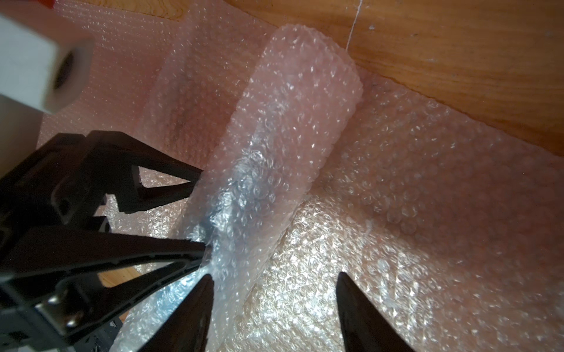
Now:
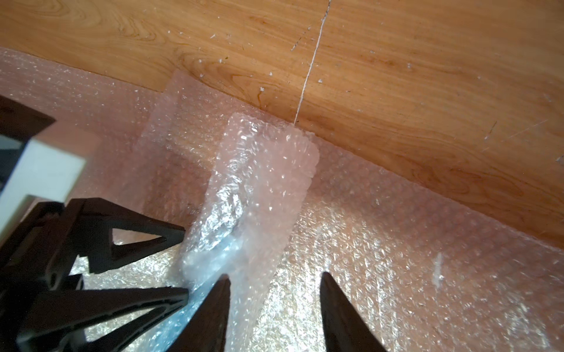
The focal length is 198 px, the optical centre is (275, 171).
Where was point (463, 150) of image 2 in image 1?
out of view
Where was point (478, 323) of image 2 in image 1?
out of view
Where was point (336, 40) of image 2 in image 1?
out of view
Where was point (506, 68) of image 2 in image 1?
out of view
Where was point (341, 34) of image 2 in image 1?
out of view
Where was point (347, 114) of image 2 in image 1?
[412, 67]
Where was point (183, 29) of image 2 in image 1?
out of view
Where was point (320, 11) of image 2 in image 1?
out of view
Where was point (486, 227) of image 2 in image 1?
out of view
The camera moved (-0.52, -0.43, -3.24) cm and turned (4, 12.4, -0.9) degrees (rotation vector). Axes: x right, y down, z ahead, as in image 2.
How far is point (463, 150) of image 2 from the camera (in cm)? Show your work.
Same point in image 1: out of view, so can't triangulate
Depth by eye ≈ 17.4 cm
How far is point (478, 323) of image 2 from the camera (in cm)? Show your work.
Same point in image 1: out of view, so can't triangulate
Depth by eye ≈ 15.9 cm
